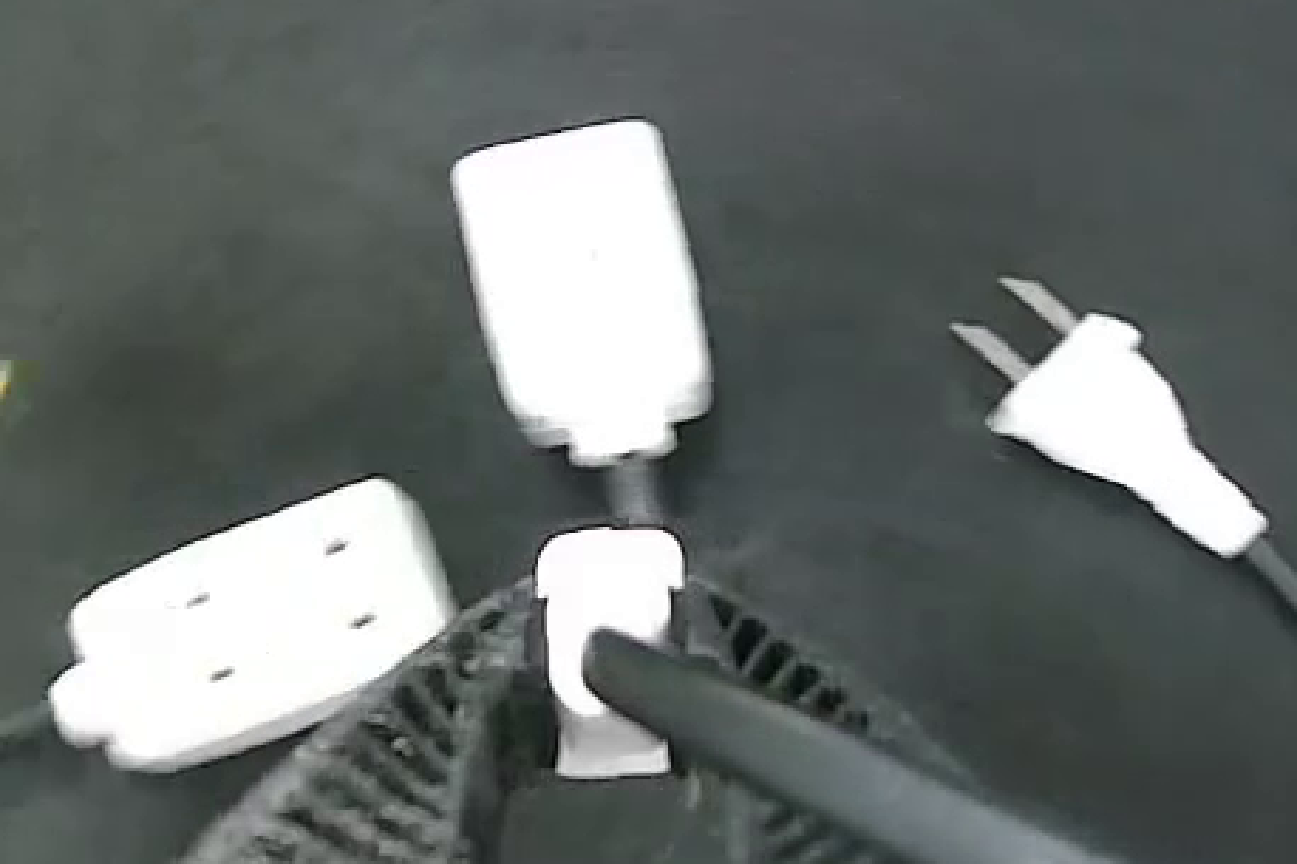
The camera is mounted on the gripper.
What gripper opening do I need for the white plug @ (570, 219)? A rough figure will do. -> Close to 0.04 m.
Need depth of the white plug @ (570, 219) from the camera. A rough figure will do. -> I'd estimate 0.21 m.
